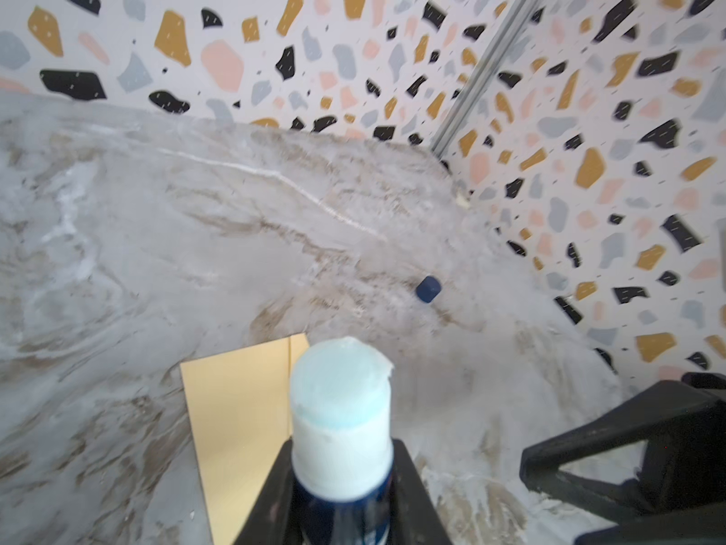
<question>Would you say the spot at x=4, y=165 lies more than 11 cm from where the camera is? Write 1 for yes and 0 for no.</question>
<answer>1</answer>
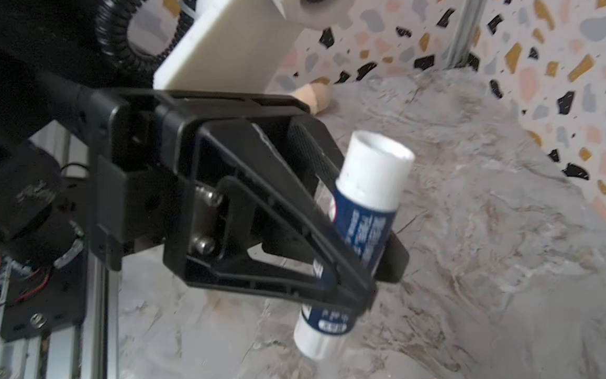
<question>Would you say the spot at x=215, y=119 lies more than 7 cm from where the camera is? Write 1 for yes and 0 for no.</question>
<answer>1</answer>
